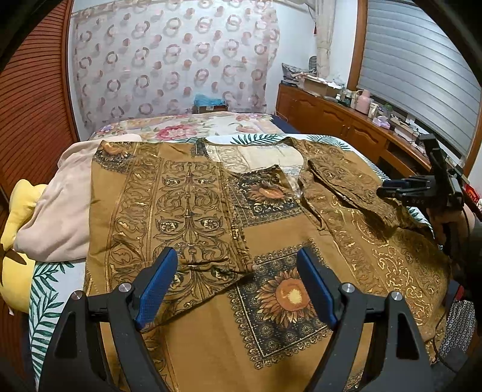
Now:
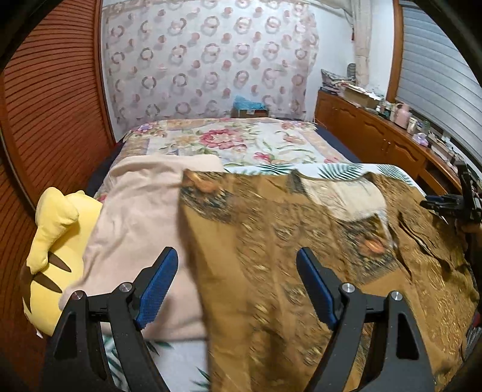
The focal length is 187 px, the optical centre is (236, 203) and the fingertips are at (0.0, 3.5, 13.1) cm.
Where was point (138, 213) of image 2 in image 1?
[71, 176]
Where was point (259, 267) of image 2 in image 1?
[138, 203]
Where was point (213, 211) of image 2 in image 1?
[113, 165]
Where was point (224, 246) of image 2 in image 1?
[114, 187]
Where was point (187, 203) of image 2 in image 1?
[96, 160]
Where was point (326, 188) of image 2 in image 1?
[232, 151]
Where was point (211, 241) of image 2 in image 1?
[103, 183]
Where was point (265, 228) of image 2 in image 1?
[154, 178]
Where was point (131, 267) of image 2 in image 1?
[59, 210]
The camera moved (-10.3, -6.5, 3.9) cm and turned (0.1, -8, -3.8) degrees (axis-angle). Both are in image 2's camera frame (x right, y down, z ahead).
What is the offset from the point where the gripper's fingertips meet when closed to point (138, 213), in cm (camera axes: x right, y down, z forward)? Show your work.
Match in image 1: (71, 176)
Lens distortion: too large to triangulate
Depth ≈ 18.6 cm
Right of the camera ≈ -10.8 cm
Down from the camera ≈ 1.1 cm
Offset = (right, down, depth) − fingertips = (-10.8, 1.1, 18.6) − (0.0, 3.5, 13.1) = (-10.8, -2.4, 5.5) cm
If I closed now, would that point be between the fingertips? no
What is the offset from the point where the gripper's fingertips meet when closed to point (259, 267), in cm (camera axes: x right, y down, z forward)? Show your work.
Match in image 1: (138, 203)
Lens distortion: too large to triangulate
Depth ≈ 16.4 cm
Right of the camera ≈ 2.1 cm
Down from the camera ≈ 5.9 cm
Offset = (right, down, depth) − fingertips = (2.1, 5.9, 16.4) − (0.0, 3.5, 13.1) = (2.1, 2.4, 3.3) cm
If I closed now, would that point be between the fingertips? no
